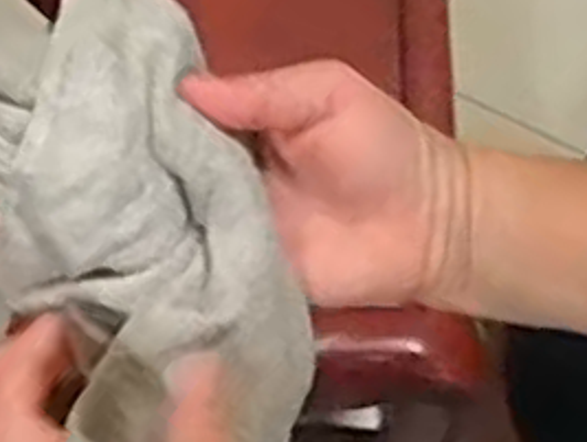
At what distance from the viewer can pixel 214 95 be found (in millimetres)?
420

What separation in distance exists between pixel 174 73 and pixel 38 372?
10.8 centimetres

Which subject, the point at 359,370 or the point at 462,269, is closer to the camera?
the point at 462,269

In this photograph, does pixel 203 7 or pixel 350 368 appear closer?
pixel 350 368

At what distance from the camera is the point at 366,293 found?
1.513 feet

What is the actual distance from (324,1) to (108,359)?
1.433 feet

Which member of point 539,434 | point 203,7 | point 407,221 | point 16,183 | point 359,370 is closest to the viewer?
point 16,183

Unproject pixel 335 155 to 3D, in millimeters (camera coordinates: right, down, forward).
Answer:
(15, -23, 440)

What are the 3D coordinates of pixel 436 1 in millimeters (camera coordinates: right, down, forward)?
(91, -140, 800)

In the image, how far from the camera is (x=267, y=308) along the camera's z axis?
421mm

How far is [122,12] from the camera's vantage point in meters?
0.420

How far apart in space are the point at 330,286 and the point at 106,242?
88 mm

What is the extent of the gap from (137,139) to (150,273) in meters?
0.047

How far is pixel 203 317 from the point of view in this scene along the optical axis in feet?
1.375

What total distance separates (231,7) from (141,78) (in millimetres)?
424

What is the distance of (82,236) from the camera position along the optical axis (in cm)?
41.3

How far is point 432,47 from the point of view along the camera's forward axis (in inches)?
31.37

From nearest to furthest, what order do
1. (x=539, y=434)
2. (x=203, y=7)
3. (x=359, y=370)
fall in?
(x=359, y=370)
(x=203, y=7)
(x=539, y=434)

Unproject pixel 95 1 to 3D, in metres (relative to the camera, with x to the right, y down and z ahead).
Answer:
(-0.066, -0.074, 0.419)

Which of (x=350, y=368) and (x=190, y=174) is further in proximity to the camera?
(x=350, y=368)

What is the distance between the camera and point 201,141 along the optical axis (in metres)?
0.417

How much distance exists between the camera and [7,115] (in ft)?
1.347

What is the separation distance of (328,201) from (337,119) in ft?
0.104
